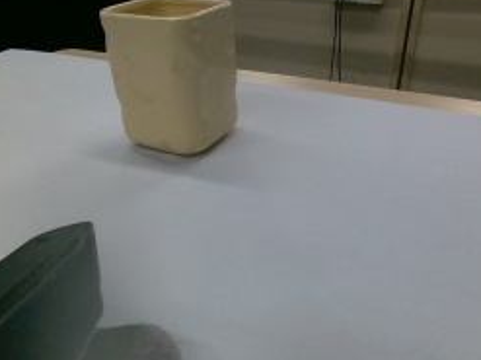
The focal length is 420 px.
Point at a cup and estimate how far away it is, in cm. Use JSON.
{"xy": [168, 32], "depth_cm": 28.7}
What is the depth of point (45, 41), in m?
1.081
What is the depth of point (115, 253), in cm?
25.3
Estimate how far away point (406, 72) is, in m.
1.476
